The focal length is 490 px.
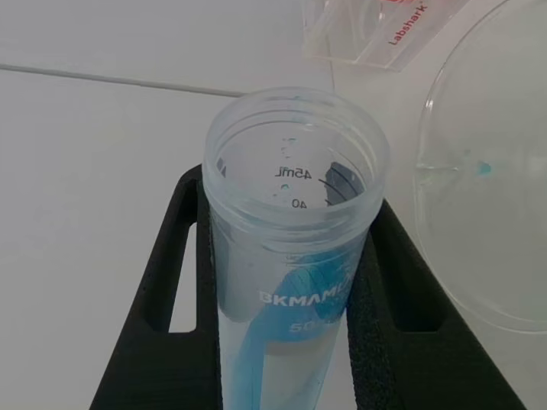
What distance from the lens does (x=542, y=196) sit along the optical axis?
0.253 m

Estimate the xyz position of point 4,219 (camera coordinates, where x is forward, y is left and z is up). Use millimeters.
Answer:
(340, 194, -11)

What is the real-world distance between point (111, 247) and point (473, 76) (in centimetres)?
26.6

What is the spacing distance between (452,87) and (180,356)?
297 mm

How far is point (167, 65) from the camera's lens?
42.8 cm

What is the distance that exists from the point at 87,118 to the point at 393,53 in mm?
239

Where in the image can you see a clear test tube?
(288, 256)

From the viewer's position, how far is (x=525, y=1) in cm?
27.0

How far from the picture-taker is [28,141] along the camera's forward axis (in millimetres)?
367

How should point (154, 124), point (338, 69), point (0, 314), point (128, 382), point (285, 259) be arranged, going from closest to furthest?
1. point (128, 382)
2. point (285, 259)
3. point (0, 314)
4. point (154, 124)
5. point (338, 69)

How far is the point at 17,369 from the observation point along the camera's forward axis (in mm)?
305

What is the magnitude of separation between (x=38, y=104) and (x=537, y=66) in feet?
1.130

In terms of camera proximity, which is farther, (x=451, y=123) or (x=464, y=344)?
(x=451, y=123)

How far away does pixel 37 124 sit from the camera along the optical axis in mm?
374

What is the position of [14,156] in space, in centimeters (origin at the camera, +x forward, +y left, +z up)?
(35.9, 19.8, 3.7)

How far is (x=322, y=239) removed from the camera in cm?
9.3

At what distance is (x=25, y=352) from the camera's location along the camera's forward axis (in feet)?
1.020
